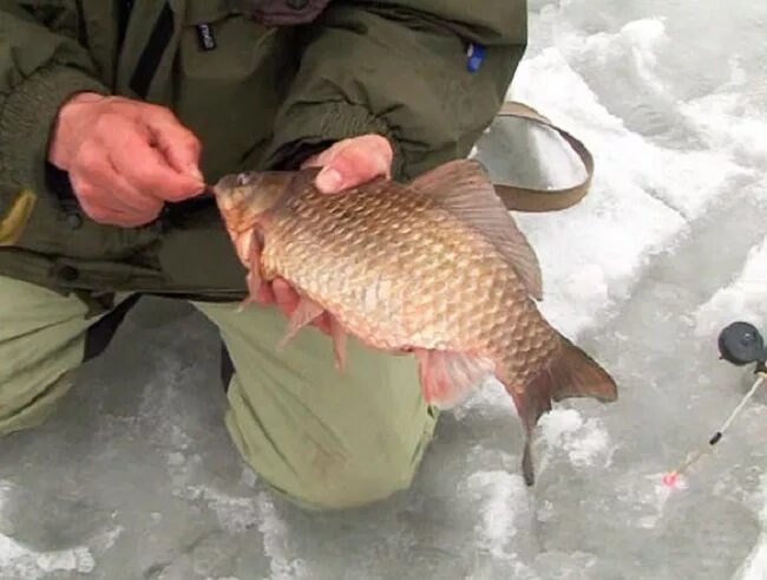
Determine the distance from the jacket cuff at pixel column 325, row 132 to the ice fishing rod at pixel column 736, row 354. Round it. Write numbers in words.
two feet

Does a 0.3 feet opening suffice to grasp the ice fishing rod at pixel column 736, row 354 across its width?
yes

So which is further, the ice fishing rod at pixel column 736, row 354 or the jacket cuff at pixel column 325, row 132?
the ice fishing rod

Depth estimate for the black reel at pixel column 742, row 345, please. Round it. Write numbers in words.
seven feet

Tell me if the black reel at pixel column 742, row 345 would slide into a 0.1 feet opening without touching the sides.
no

